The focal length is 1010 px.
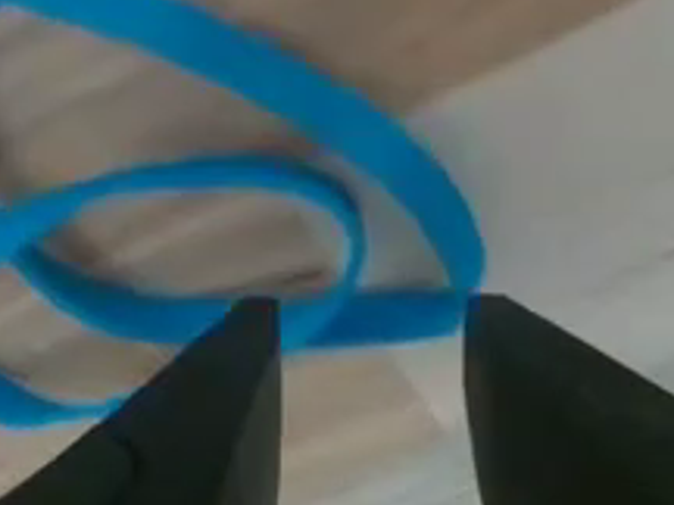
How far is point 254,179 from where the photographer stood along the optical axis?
0.117m

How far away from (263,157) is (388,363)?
0.106ft

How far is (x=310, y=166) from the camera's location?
118 millimetres

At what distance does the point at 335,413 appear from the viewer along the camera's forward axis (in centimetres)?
13.7

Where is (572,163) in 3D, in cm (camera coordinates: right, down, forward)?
(2.6, -1.0, 11.4)

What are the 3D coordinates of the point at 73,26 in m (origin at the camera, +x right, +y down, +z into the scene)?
(-0.030, -0.026, 0.113)

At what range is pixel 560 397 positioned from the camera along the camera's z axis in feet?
0.268

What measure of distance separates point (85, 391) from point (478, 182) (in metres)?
0.063

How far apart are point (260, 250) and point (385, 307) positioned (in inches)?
0.67

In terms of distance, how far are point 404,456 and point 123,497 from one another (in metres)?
0.080

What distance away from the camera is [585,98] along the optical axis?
0.110 m

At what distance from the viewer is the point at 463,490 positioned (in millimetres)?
142

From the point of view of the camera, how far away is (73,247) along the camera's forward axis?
0.129 m

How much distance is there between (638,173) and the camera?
0.113 meters

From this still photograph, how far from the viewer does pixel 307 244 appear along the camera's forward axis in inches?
4.89

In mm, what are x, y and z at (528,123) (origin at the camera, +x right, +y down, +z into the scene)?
(21, -14, 112)
